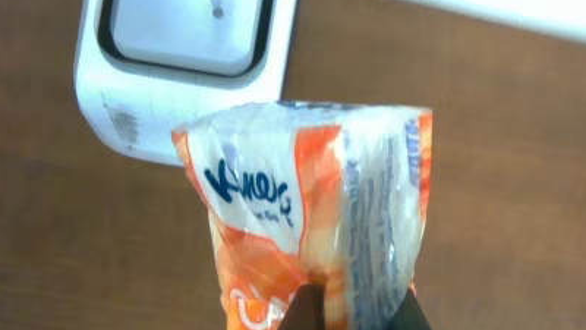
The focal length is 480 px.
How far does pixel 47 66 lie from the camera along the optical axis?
28.5 cm

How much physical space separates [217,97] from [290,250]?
0.438 feet

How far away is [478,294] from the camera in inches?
9.74

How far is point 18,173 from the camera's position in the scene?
26.8 cm

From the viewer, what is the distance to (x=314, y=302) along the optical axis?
8.5cm

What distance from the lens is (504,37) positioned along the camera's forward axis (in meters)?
0.289

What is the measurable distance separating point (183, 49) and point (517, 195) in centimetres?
19.6

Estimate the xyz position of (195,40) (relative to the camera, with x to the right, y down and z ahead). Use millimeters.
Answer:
(-42, -55, 212)

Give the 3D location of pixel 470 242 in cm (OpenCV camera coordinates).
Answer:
(9.8, 4.3, 25.5)

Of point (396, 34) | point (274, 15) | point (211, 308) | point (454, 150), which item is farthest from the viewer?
point (396, 34)

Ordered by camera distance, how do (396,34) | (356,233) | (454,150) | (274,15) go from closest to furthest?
(356,233) < (274,15) < (454,150) < (396,34)

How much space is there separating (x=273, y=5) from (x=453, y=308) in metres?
0.177

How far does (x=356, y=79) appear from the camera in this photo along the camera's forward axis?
0.282m

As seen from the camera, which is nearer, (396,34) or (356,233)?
(356,233)

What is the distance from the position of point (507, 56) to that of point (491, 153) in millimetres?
67

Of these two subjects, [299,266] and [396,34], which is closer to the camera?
[299,266]

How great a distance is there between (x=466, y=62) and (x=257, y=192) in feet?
0.773

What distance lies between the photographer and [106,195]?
265mm

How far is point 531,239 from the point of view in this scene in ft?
0.834

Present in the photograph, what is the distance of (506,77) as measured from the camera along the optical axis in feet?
0.923

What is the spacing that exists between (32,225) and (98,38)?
10.9cm

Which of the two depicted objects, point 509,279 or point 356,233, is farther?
point 509,279

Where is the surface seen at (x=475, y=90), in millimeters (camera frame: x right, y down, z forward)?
(112, -46, 279)
